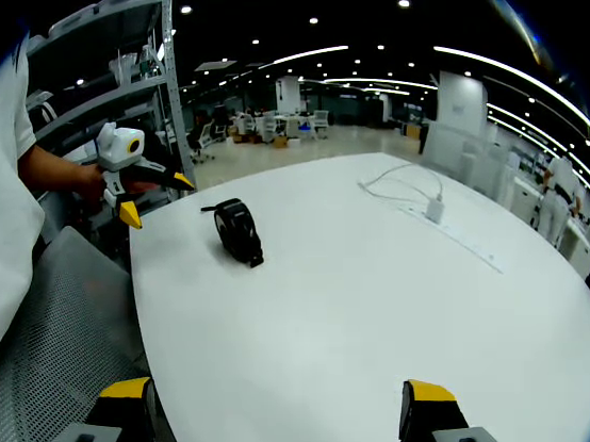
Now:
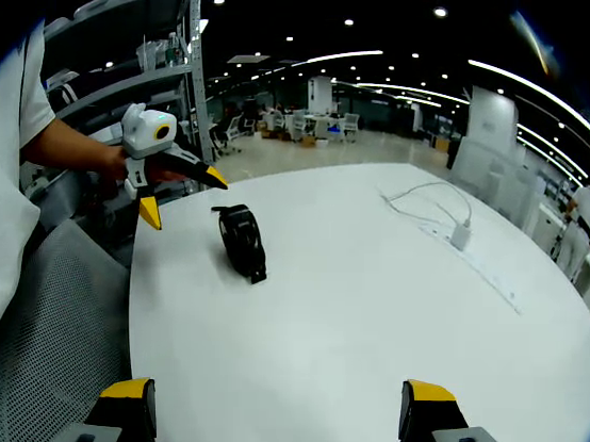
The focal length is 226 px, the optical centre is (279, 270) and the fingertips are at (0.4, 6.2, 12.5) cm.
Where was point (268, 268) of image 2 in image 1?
[265, 253]
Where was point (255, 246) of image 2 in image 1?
[250, 235]
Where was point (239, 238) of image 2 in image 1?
[236, 226]
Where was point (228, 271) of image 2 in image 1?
[226, 259]
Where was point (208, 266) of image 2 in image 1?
[207, 258]
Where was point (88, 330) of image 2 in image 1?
[98, 329]
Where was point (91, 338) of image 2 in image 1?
[100, 336]
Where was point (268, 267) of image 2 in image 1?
[265, 253]
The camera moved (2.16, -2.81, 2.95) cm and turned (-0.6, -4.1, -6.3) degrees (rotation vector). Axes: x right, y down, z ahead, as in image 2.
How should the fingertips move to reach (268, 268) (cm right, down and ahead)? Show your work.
Same point in image 1: (265, 253)
Lens distortion: small
Corrected for the turn = (265, 253) rotated by (0.6, 4.1, 6.3) degrees = (283, 250)
Disparity in y = 250 - 268 = -18 px
Pixels from centre = 250 - 270 = -20 px
Depth = (focal length * move down - pixels from centre * move ahead) / disparity = (226 * (-2.81) - (-20) * 2.95) / (-18) = (-635.06 - (-59)) / (-18) = -576.06 / (-18) = 32.0 cm
Right of the camera = (x - centre x) * depth / focal length = (268 - 279) * 32.0 / 226 = -1.6 cm
Down from the camera = (y - centre y) * depth / focal length = (268 - 270) * 32.0 / 226 = -0.3 cm
Offset = (right, down, depth) - fingertips = (-1.6, -0.3, 32.0) - (0.4, 6.2, 12.5) = (-2.0, -6.5, 19.5) cm
If I closed now, would that point be between the fingertips? no
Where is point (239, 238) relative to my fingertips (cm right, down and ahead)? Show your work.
Same point in image 1: (236, 226)
Lens distortion: small
Corrected for the turn = (236, 226) rotated by (0.6, 4.1, 6.3) degrees = (258, 220)
Disparity in x = 258 - 239 = 19 px
Pixels from centre = 258 - 279 = -21 px
Depth = (focal length * move right - pixels from centre * move ahead) / disparity = (226 * 2.16 - (-21) * 2.95) / 19 = (488.16 - (-61.95)) / 19 = 550.11 / 19 = 29.0 cm
Right of the camera = (x - centre x) * depth / focal length = (239 - 279) * 29.0 / 226 = -5.1 cm
Down from the camera = (y - centre y) * depth / focal length = (238 - 270) * 29.0 / 226 = -4.1 cm
Offset = (right, down, depth) - fingertips = (-5.1, -4.1, 29.0) - (0.4, 6.2, 12.5) = (-5.5, -10.3, 16.5) cm
If I closed now, would that point be between the fingertips? no
